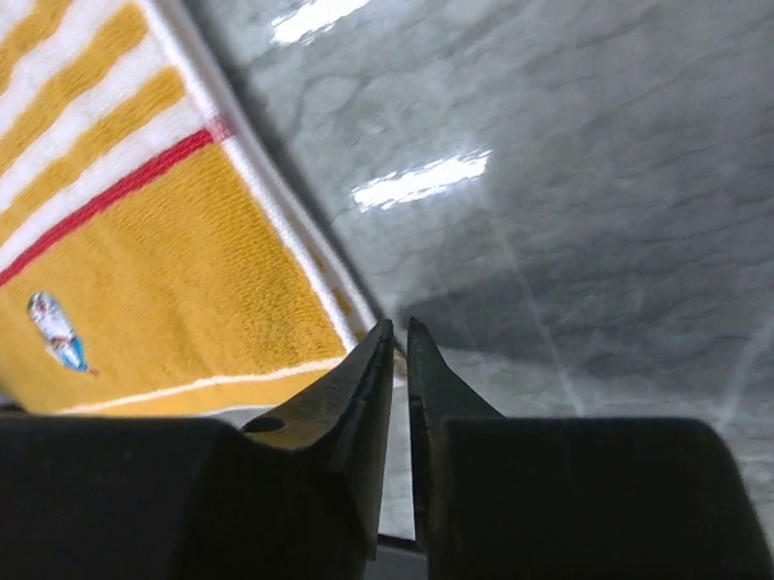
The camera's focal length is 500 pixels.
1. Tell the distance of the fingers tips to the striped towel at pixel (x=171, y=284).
The straight-line distance between the gripper tips and the striped towel at pixel (x=171, y=284) is 8.8 centimeters.
